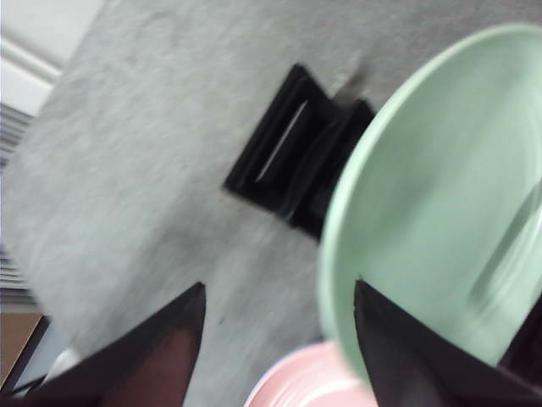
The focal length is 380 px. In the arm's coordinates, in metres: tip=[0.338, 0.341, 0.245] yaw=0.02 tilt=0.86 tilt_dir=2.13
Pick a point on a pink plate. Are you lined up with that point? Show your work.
Pink plate: at (311, 377)
Spot straight below the gripper: (340, 305)
Error right in the image ≈ -0.079 m
Error up in the image ≈ -0.042 m
Image right, in the arm's axes = (cos(yaw), sin(yaw)) = (cos(0.02), sin(0.02)) = (1.000, 0.020)
Image up, in the arm's axes = (-sin(yaw), cos(yaw)) = (-0.020, 1.000)
Move = error right × image right + error up × image up = -0.079 × (1.000, 0.020) + (-0.042) × (-0.020, 1.000) = (-0.078, -0.044) m
Target = tip + move = (0.338, 0.341) + (-0.078, -0.044) = (0.260, 0.297) m
Distance to move = √((-0.078)² + (-0.044)²) = 0.090 m
Lined up (within 0.02 m)? 0.090 ≥ 0.02, so no
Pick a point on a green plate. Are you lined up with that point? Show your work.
Green plate: at (434, 220)
Spot straight below the gripper: (340, 305)
Error right in the image ≈ 0.034 m
Error up in the image ≈ 0.049 m
Image right, in the arm's axes = (cos(yaw), sin(yaw)) = (cos(0.02), sin(0.02)) = (1.000, 0.020)
Image up, in the arm's axes = (-sin(yaw), cos(yaw)) = (-0.020, 1.000)
Move = error right × image right + error up × image up = 0.034 × (1.000, 0.020) + 0.049 × (-0.020, 1.000) = (0.033, 0.050) m
Target = tip + move = (0.338, 0.341) + (0.033, 0.050) = (0.371, 0.391) m
Distance to move = √(0.033² + 0.050²) = 0.060 m
Lined up (within 0.02 m)? 0.060 ≥ 0.02, so no
